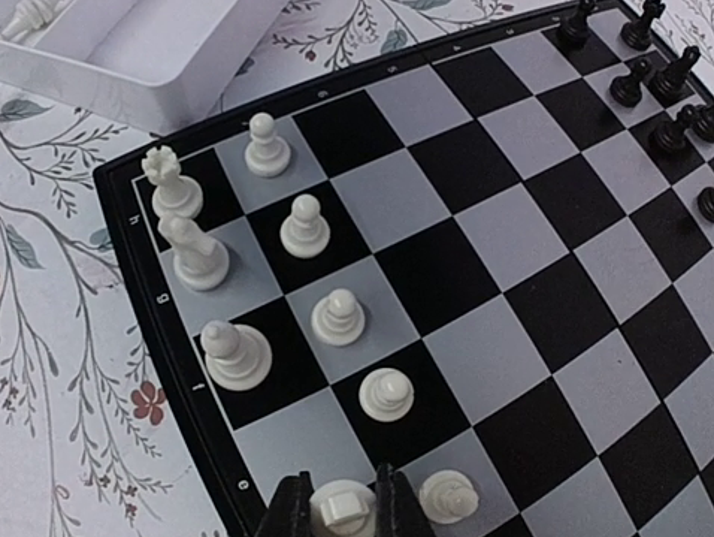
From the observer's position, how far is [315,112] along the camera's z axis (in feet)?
0.608

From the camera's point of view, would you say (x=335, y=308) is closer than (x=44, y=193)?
Yes

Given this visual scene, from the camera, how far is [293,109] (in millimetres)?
185

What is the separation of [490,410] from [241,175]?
114 millimetres

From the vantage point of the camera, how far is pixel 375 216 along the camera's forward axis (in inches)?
6.69

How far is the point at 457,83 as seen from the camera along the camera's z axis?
0.196 metres

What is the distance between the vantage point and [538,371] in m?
0.154

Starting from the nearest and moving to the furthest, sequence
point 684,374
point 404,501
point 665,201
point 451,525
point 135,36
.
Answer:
point 404,501
point 451,525
point 684,374
point 665,201
point 135,36

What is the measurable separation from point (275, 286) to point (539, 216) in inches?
3.76

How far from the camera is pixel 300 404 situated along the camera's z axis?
0.146m

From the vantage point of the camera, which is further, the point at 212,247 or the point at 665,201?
the point at 665,201

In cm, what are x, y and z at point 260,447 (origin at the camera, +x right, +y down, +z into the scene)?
(-2.7, 5.2, 14.0)

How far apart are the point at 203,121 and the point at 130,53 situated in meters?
0.074

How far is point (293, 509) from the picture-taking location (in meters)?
0.079

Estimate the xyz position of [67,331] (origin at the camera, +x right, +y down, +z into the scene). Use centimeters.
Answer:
(-10.5, 2.4, 16.4)

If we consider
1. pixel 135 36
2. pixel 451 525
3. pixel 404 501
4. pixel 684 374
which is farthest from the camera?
pixel 135 36

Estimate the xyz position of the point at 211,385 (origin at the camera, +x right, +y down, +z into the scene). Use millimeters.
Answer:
(-43, 35, 146)

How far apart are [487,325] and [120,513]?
13.6 cm

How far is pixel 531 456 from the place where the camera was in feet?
0.472

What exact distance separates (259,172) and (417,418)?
3.77 inches

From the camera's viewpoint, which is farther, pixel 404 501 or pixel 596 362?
pixel 596 362

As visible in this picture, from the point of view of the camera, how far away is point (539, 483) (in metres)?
0.141

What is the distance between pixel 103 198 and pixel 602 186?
0.188 m
